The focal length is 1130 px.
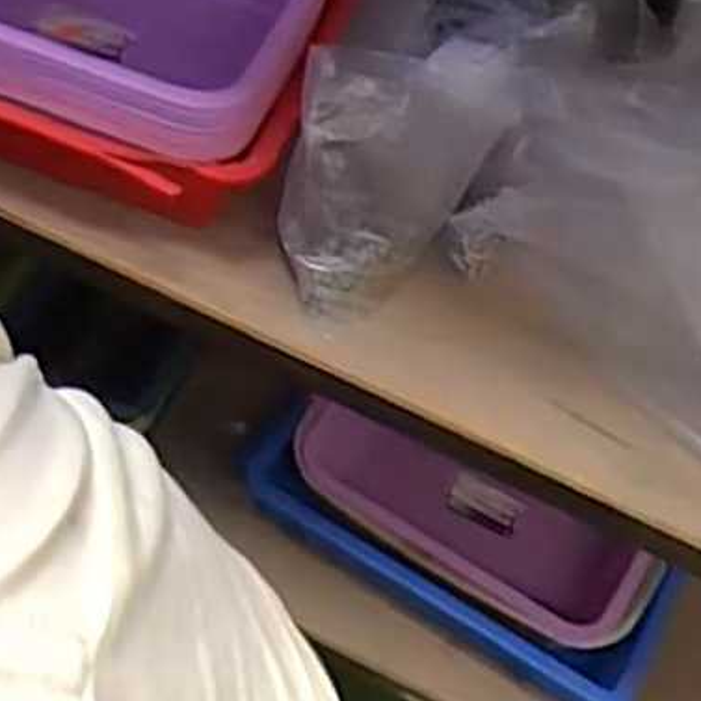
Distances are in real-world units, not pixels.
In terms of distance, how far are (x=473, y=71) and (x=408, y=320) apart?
206 millimetres

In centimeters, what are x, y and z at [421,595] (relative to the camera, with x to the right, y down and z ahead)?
(6.1, 21.4, 100.6)

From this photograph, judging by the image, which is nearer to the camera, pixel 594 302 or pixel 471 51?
pixel 594 302

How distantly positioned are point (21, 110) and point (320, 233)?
202mm

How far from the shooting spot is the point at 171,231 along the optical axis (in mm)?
745

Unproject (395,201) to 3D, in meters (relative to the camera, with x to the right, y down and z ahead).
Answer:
(0.029, -0.099, 0.746)

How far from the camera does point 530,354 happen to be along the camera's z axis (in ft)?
2.40

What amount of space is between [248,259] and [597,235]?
22.6cm

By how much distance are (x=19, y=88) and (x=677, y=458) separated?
45.6 cm

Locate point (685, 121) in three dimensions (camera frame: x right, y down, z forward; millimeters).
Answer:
(211, -145, 723)

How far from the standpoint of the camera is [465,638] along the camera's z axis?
1001 mm

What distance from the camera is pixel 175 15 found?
32.80 inches

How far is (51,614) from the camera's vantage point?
0.567 feet

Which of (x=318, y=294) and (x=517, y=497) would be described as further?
(x=517, y=497)

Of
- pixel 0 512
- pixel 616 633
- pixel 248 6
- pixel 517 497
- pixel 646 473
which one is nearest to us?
pixel 0 512

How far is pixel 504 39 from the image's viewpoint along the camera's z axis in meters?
0.82

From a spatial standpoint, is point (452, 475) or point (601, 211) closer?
point (601, 211)

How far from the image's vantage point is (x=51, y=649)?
0.17 m

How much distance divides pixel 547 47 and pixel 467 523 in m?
0.47

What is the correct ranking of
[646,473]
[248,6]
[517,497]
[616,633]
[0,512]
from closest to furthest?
[0,512], [646,473], [248,6], [616,633], [517,497]

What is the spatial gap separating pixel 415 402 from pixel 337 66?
212 millimetres

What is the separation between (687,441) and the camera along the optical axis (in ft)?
2.32

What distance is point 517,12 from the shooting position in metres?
0.82
